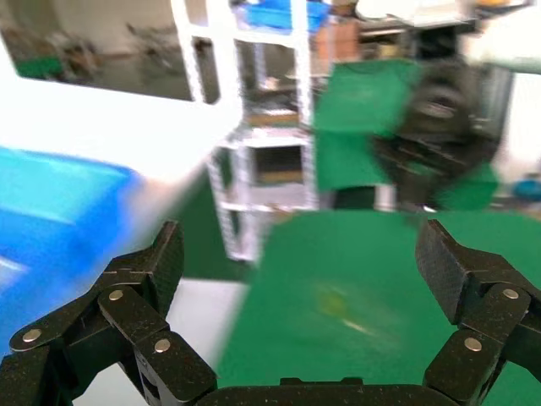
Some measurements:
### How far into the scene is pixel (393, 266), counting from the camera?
673 millimeters

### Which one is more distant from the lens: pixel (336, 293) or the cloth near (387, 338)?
Pixel (336, 293)

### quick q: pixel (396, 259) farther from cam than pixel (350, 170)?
Nope

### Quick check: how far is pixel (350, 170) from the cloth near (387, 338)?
950 millimeters

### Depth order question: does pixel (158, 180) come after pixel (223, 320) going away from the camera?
Nope

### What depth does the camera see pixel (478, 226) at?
750 millimeters

